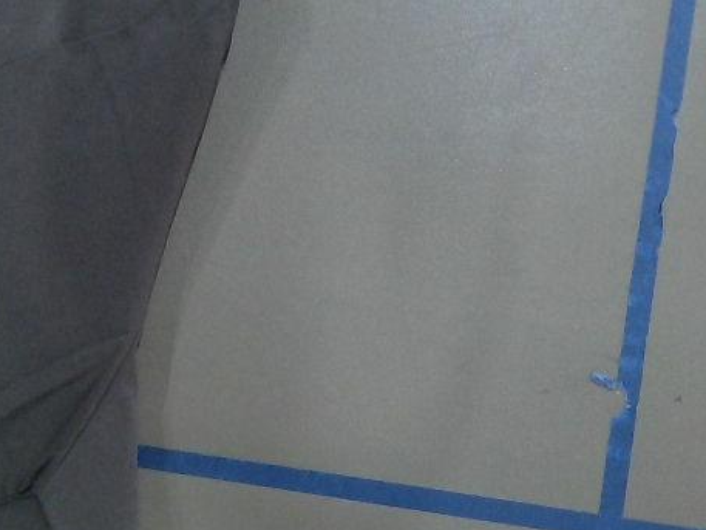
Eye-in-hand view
Query: Quick check: how far is the surface at (385, 419) from the surface at (425, 34) in inches?
Result: ~6.5 inches.
Query: Range to the surface at (563, 255) in inches?
Result: ~12.1 inches.
Query: Give me the depth of the surface at (445, 217). (Unit: inches)
Result: ~12.1 inches.
